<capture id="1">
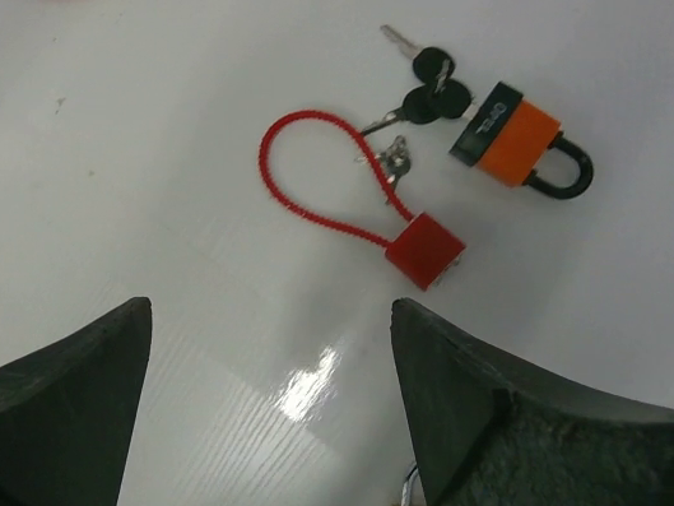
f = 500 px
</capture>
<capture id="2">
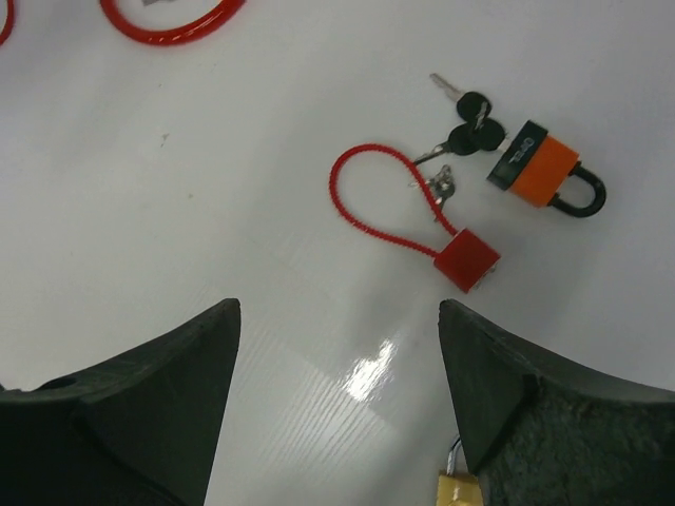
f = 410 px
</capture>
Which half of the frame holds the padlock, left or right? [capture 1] right
